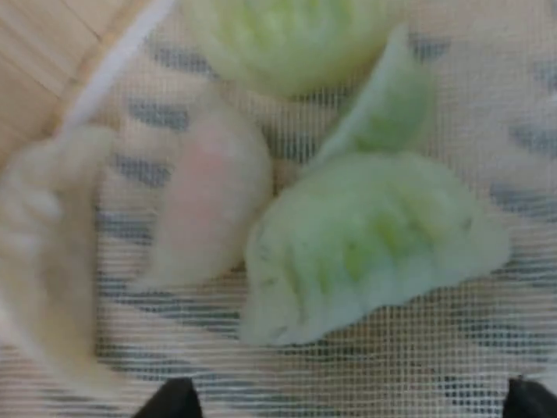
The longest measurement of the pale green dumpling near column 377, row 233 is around 4.9cm.
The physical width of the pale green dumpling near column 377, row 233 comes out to 3.1cm.
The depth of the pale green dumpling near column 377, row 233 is 13.6cm.
